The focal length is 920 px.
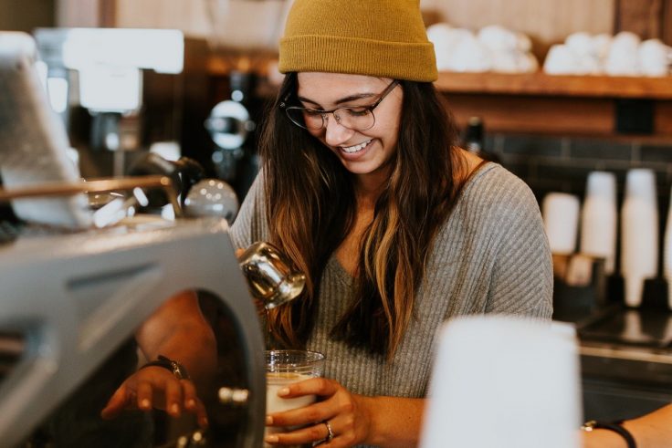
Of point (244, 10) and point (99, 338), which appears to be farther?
point (244, 10)

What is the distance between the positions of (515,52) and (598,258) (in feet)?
2.30

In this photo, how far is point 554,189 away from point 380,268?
1858 mm

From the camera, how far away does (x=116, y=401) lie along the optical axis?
3.03ft

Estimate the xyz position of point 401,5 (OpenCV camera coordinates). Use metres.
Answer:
(0.10, -0.34, 1.41)

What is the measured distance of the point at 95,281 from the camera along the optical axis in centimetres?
64

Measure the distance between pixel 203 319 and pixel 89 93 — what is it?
2.47 m

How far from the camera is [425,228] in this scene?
1.48 meters

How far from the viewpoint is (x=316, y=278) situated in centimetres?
157

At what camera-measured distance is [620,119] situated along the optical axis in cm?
295

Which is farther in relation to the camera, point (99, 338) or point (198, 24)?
point (198, 24)

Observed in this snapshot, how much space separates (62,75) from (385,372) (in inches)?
79.7

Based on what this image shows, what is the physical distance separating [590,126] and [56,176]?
8.28 ft

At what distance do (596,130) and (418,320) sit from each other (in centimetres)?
173

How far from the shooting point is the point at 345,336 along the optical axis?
152cm

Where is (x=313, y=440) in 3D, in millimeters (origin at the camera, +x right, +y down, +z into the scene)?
(-25, 244, 1036)

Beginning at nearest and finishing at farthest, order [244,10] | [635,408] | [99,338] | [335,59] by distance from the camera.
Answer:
1. [99,338]
2. [335,59]
3. [635,408]
4. [244,10]

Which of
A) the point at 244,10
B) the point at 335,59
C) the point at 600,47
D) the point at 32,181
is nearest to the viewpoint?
the point at 32,181

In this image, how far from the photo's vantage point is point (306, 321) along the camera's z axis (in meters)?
1.56

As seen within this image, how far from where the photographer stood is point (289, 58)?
1.41m

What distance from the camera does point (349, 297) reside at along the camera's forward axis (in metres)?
1.55

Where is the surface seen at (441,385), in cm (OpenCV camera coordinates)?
(7, 10, 59)

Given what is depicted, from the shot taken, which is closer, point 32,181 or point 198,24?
point 32,181
